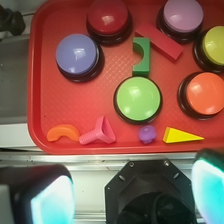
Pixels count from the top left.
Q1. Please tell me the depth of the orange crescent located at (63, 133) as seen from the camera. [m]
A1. Depth: 0.271 m.

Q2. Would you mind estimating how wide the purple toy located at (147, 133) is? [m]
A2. Roughly 0.031 m.

